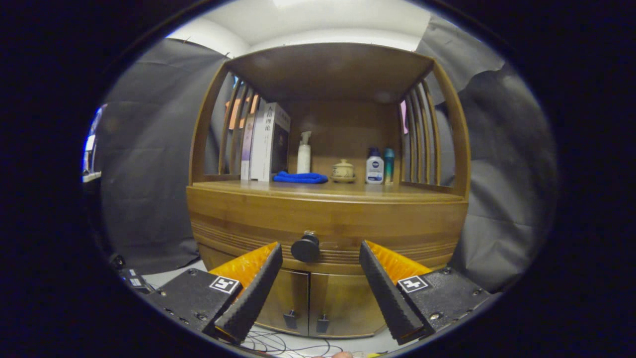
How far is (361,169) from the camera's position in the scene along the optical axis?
0.563m

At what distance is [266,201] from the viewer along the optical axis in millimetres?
224

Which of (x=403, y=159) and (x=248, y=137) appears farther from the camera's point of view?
(x=403, y=159)

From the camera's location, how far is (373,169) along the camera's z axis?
0.523 metres

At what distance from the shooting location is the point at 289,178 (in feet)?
1.422

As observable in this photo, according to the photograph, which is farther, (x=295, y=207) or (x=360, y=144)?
(x=360, y=144)

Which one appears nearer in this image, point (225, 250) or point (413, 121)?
point (225, 250)

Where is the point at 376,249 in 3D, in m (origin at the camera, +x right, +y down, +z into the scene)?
(0.049, 0.070, 0.125)

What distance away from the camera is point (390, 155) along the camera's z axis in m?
0.520

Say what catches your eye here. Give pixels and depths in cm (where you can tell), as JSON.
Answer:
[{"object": "folded blue cloth", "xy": [300, 177], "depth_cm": 43.6}, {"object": "white pump bottle", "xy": [304, 153], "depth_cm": 53.2}, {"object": "small lidded ceramic pot", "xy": [343, 170], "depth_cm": 49.1}, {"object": "round black knob", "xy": [305, 248], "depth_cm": 18.2}, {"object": "wooden cabinet", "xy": [328, 219], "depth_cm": 21.5}, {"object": "plain white ceiling", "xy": [318, 22]}]

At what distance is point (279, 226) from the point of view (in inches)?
8.78

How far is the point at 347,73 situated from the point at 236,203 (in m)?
0.469

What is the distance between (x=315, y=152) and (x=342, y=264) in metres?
0.456

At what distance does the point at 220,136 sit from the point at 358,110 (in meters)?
1.019

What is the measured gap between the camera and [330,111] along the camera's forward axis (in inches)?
22.05

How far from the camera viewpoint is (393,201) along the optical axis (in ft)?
0.684

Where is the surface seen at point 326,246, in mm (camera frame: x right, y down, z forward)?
(5, 108, 217)

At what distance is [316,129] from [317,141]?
0.059 m
